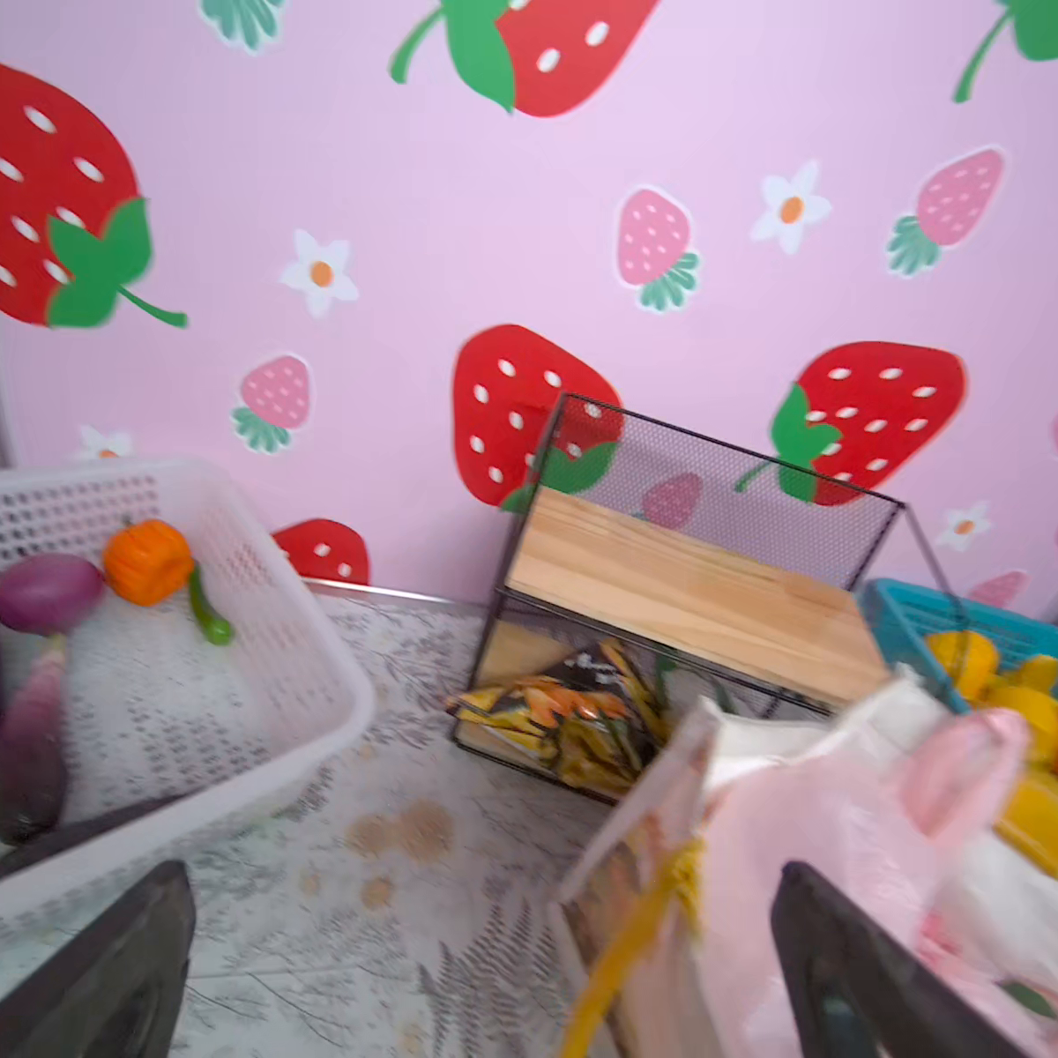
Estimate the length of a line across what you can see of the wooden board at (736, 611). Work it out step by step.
True span ≈ 28.5 cm
Endpoints: (523, 534), (884, 665)
Span in the image = √((884 − 523)² + (665 − 534)²) = 384 px
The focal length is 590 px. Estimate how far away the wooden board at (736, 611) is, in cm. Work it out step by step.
Depth = focal length × true span ÷ span in the image = 590 × 28.5 ÷ 384 = 43.8 cm
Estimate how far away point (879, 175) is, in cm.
47.7
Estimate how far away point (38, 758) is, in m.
0.366
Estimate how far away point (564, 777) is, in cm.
47.3
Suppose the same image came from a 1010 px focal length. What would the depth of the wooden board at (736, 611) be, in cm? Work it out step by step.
Depth = focal length × true span ÷ span in the image = 1010 × 28.5 ÷ 384 = 75.0 cm
